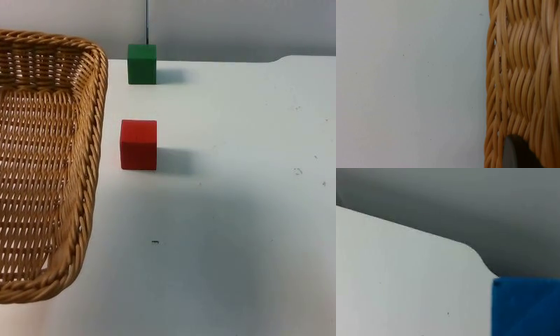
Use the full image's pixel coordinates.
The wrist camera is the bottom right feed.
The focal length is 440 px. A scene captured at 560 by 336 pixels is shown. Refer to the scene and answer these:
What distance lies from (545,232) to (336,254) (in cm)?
26.1

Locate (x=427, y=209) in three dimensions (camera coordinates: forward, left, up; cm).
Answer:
(61.4, 2.8, 5.9)

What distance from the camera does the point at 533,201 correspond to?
493mm

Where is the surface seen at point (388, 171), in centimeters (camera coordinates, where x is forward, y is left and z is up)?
(58.0, 7.8, 10.6)

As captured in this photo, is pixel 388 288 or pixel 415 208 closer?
pixel 388 288

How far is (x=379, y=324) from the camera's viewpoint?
503 mm

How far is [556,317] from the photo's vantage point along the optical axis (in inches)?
4.75

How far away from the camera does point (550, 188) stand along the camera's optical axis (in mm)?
466

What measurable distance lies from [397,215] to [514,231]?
19.4cm

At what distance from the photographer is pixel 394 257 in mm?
550

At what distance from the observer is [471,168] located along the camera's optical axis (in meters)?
0.498

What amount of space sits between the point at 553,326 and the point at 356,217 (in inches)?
19.78

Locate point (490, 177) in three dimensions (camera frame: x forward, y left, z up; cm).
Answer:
(49.5, -4.7, 8.2)

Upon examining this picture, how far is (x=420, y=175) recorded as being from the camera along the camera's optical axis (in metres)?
0.554

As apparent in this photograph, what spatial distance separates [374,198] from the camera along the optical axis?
655mm

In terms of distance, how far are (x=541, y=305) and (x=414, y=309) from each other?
39.4 cm

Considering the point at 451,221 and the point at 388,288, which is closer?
the point at 388,288

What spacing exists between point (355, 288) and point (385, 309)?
5.1 cm

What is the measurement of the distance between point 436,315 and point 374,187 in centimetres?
23.0

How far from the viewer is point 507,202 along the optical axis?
1.700 ft
